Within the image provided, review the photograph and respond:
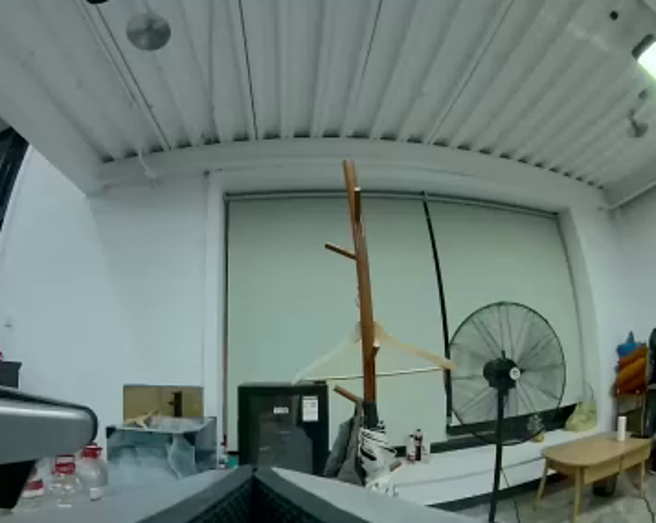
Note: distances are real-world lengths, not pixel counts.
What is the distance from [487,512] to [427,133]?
292.1 centimetres

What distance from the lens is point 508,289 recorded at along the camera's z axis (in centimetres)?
243.6

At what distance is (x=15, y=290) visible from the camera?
1.486 metres

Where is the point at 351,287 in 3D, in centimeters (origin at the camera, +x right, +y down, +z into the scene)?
(18.4, 19.1, 216.9)

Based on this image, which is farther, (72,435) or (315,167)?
(315,167)

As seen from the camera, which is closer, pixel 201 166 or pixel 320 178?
pixel 201 166

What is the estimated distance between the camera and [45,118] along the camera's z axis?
4.085 feet

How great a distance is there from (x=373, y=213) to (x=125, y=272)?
2.038 meters

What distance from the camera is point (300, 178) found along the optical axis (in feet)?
7.515

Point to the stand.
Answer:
(361,316)

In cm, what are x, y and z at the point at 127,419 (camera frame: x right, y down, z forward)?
(-130.1, 101.1, 131.2)

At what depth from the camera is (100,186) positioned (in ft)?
6.278

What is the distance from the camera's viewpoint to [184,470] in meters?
0.921

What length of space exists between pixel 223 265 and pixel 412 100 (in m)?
1.854

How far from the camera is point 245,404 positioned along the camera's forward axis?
96.7 centimetres

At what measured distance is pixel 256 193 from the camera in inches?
91.53

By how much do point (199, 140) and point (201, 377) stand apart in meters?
1.830
